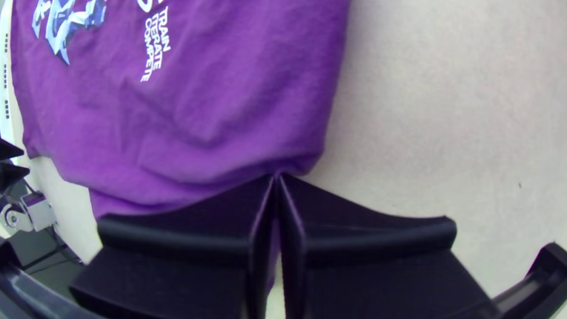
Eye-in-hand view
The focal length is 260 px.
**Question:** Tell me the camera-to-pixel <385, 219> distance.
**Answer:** approx. 5.2 cm

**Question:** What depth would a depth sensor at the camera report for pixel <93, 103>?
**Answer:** approx. 15.2 cm

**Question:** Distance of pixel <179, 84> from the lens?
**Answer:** approx. 11.3 cm

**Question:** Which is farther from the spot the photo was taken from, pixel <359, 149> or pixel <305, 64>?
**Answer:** pixel <359, 149>

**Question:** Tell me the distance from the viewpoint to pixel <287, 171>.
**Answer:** approx. 11.0 cm

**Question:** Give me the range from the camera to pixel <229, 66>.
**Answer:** approx. 10.4 cm

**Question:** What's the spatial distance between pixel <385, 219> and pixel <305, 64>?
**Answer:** approx. 6.6 cm

